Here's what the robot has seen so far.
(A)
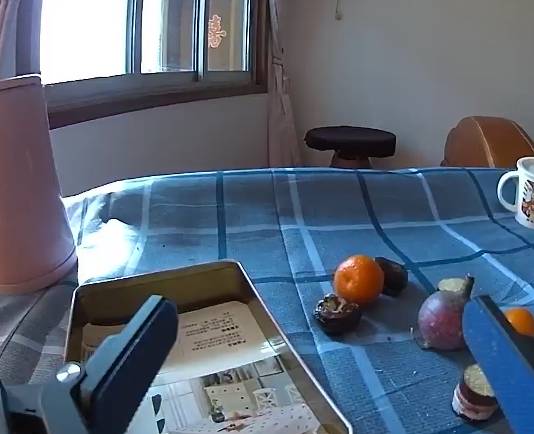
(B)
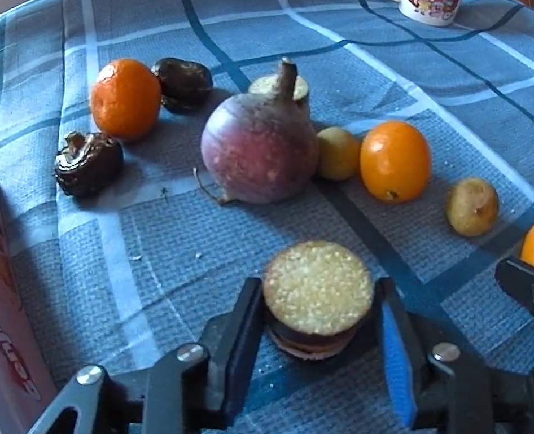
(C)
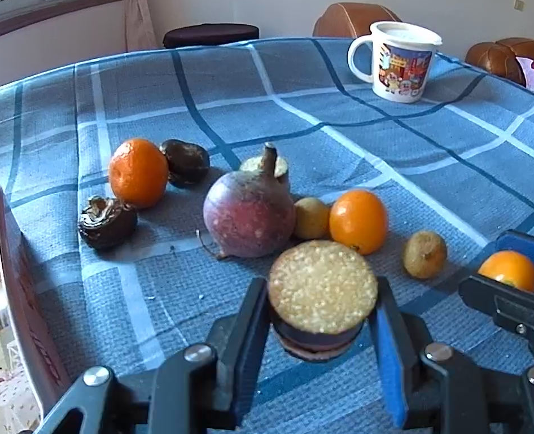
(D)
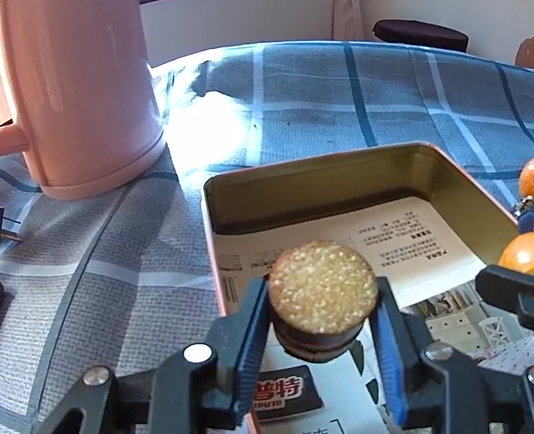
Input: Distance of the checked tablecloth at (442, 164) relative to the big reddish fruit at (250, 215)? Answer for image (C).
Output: 215 mm
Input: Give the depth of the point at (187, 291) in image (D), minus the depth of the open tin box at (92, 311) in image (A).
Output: -88 mm
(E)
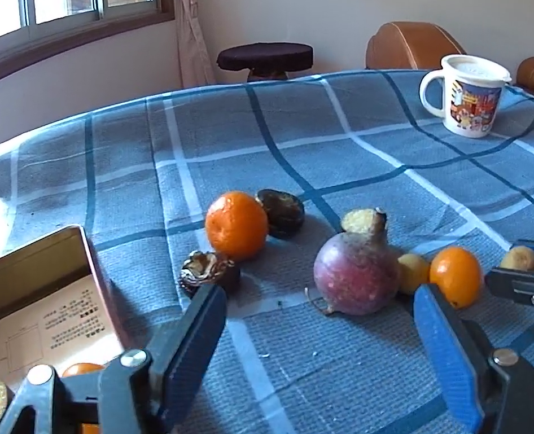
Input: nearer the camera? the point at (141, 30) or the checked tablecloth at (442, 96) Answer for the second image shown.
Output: The checked tablecloth at (442, 96)
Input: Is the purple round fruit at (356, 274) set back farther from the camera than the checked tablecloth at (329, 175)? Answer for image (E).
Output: Nope
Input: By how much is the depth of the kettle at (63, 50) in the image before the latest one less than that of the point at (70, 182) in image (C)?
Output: 62 mm
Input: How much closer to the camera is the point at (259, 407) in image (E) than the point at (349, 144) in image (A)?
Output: 1898 mm
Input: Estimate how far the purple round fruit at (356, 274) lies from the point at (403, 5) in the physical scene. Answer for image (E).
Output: 2446 mm
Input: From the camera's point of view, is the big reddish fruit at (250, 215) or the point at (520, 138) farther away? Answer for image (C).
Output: The point at (520, 138)
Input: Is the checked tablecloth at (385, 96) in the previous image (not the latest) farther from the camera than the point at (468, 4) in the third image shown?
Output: Nope
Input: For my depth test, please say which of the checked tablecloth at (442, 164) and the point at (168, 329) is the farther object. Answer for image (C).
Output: The checked tablecloth at (442, 164)
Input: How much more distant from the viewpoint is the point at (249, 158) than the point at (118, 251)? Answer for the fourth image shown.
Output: 69 mm
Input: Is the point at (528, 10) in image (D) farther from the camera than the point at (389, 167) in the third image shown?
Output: Yep
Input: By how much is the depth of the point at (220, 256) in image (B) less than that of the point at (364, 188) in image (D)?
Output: 77 mm
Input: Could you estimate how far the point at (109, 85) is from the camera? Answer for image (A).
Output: 1243 mm
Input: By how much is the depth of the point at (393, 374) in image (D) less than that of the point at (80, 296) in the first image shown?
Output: 185 mm
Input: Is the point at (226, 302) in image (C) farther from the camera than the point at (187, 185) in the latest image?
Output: Nope
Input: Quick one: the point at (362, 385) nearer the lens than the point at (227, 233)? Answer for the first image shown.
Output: Yep
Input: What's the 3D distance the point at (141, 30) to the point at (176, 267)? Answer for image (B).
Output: 257 mm
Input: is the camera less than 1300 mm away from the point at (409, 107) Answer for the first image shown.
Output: Nope
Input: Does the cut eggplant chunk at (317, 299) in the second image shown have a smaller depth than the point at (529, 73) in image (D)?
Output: Yep
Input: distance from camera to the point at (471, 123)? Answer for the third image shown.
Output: 367 mm
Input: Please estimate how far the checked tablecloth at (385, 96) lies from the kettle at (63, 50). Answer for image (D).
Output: 306 mm
